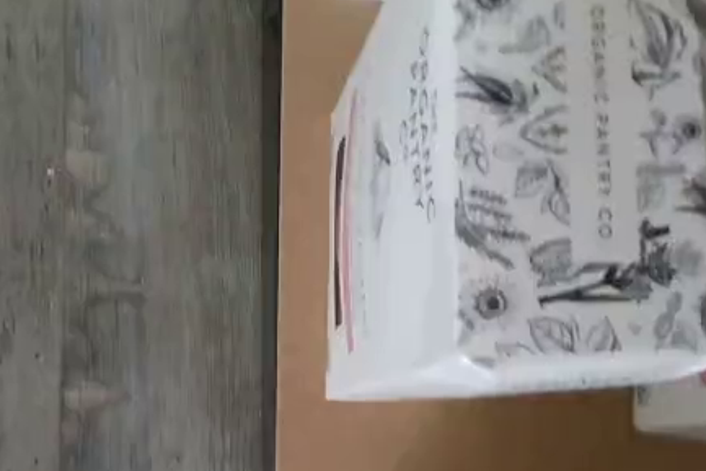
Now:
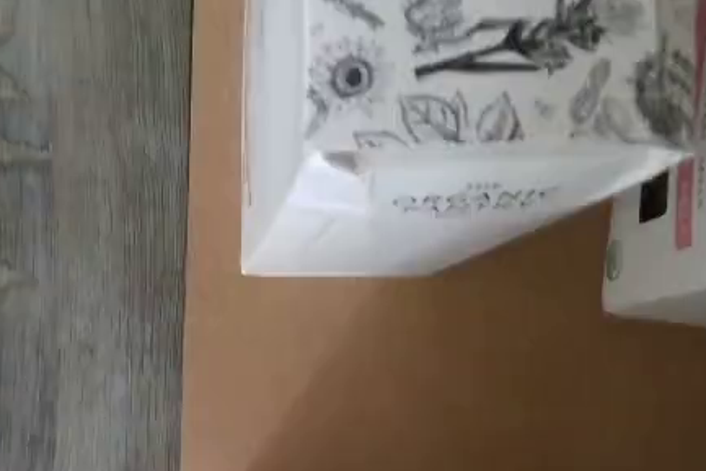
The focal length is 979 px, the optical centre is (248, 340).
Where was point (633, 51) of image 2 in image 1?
[697, 286]
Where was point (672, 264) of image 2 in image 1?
[700, 397]
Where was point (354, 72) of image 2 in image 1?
[493, 300]
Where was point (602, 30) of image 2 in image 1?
[674, 270]
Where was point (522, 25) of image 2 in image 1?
[616, 267]
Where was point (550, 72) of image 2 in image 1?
[638, 302]
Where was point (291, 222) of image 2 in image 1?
[409, 382]
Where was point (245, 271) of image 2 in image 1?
[329, 397]
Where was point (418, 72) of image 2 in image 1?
[541, 300]
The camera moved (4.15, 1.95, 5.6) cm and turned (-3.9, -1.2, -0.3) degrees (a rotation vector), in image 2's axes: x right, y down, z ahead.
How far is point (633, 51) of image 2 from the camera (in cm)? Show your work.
Match in image 1: (697, 286)
Lens distortion: small
With the camera's turn undone = (697, 286) rotated by (3.9, 1.2, 0.3) degrees = (725, 220)
Parallax in y = 220 - 51 = 169 px
Pixels from centre = 220 - 340 = -120 px
Depth = (focal length · move down - pixels from centre · move ahead) / parallax = (979 · 1.95 - (-120) · 5.6) / 169 = (1909.05 - (-672)) / 169 = 2581.05 / 169 = 15.3 cm
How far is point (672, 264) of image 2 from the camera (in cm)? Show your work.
Match in image 1: (700, 397)
Lens distortion: small
With the camera's turn undone = (700, 397) rotated by (3.9, 1.2, 0.3) degrees = (724, 333)
Parallax in y = 333 - 264 = 69 px
Pixels from centre = 333 - 340 = -7 px
Depth = (focal length · move down - pixels from centre · move ahead) / parallax = (979 · 1.95 - (-7) · 5.6) / 69 = (1909.05 - (-39.2)) / 69 = 1948.25 / 69 = 28.2 cm
